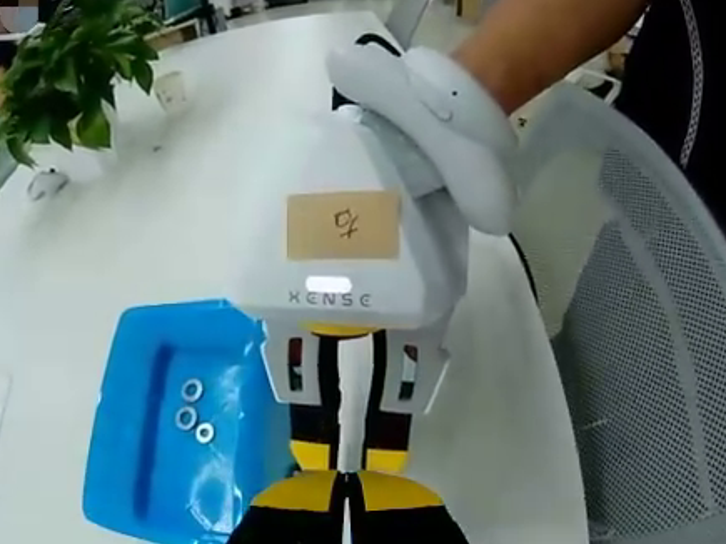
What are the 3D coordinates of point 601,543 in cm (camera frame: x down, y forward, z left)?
(19.7, 16.2, -19.0)

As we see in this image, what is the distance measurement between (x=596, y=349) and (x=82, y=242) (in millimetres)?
619

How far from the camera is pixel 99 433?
6.75 inches

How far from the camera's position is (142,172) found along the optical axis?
0.464 metres

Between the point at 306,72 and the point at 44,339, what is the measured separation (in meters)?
0.693

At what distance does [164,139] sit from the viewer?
531 mm

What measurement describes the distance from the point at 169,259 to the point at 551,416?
38.8 cm

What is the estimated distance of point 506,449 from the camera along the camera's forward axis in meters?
0.211

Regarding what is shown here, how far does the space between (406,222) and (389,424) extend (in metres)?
0.113

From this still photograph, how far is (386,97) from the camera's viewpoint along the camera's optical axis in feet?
0.242

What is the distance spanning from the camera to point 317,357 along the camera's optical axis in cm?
15.6

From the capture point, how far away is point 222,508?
0.186 meters

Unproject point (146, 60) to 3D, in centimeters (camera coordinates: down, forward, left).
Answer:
(-36.6, 42.8, 34.8)

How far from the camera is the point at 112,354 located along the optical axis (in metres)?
0.207

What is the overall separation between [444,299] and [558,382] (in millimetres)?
218

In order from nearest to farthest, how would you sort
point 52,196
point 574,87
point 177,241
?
1. point 574,87
2. point 177,241
3. point 52,196

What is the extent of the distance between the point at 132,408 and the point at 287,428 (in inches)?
4.93

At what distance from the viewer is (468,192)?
7.8 cm

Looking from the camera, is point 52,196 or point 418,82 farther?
point 52,196

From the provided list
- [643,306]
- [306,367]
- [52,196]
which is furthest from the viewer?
[52,196]

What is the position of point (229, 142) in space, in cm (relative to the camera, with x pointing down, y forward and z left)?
(-20.3, 48.9, 20.0)

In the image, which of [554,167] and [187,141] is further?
[187,141]

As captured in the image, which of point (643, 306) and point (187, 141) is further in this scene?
point (187, 141)
